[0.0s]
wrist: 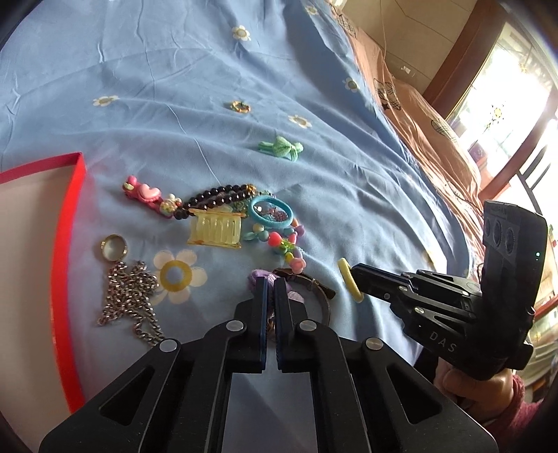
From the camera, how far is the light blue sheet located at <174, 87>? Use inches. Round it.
Approximately 11 inches

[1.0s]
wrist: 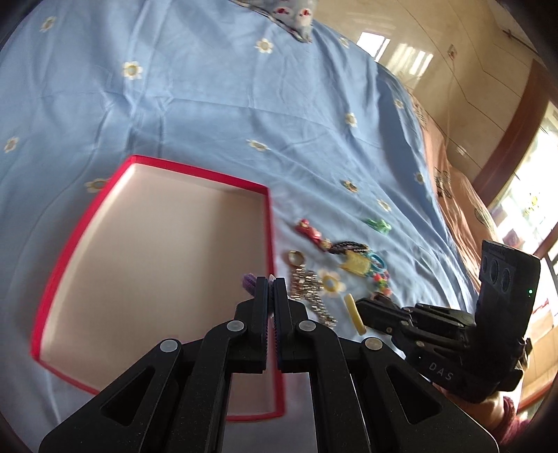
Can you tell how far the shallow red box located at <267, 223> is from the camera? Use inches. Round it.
Approximately 11 inches

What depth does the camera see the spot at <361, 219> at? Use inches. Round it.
Approximately 15 inches

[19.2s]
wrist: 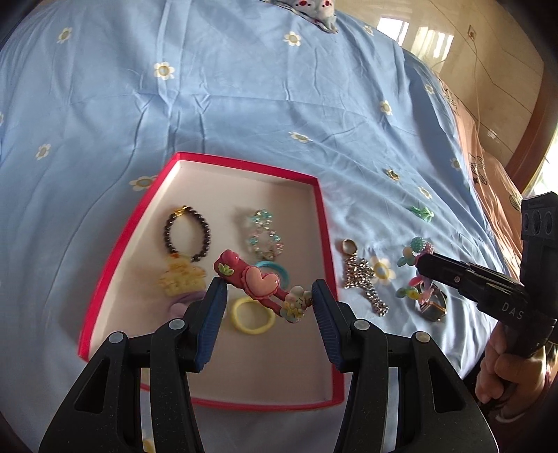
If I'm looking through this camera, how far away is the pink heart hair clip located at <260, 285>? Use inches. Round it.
Approximately 4 inches

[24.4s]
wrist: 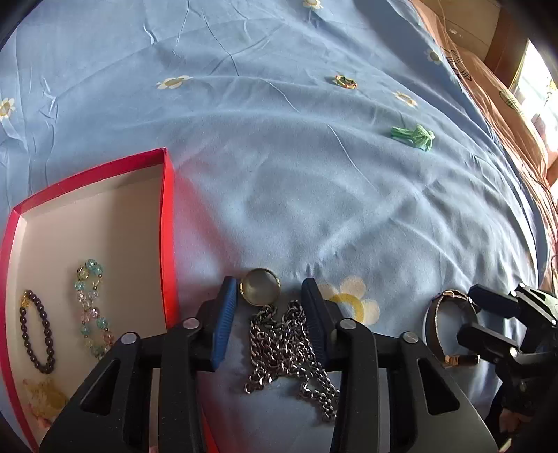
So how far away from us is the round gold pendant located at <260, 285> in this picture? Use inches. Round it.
Approximately 5 inches

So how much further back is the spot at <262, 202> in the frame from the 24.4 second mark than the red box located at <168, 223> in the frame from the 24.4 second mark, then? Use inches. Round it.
Approximately 1 inch

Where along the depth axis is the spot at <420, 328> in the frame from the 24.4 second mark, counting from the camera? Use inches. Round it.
Approximately 4 inches

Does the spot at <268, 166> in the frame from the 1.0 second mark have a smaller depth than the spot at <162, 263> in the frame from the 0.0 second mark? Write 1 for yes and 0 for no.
0

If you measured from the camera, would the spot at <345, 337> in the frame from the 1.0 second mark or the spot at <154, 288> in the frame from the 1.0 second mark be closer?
The spot at <154, 288> in the frame from the 1.0 second mark

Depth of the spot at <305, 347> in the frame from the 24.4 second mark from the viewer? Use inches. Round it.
Approximately 4 inches

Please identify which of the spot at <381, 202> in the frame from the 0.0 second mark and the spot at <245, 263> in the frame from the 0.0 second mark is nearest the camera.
The spot at <245, 263> in the frame from the 0.0 second mark

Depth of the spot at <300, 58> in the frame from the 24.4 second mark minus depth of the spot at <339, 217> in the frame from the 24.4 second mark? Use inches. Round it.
Approximately 4 inches

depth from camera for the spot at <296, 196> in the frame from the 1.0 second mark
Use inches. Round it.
Approximately 14 inches

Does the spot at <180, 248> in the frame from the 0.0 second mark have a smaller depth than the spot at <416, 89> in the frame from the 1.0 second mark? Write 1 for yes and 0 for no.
1

